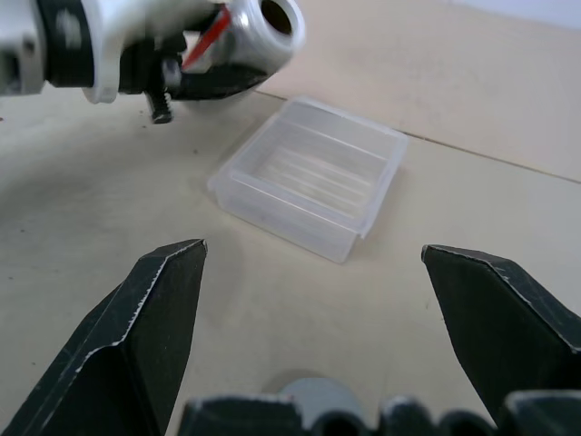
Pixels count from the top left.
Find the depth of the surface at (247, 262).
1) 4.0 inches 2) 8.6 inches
2) 8.6 inches
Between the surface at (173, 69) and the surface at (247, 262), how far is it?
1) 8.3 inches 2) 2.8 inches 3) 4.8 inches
3) 4.8 inches
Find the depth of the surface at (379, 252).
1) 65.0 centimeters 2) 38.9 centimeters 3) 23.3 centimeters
3) 23.3 centimeters
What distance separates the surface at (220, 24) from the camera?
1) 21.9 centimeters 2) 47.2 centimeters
1) 21.9 centimeters
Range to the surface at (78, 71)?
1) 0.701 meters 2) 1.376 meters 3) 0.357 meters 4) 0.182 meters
4) 0.182 meters
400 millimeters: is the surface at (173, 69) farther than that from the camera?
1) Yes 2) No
2) No
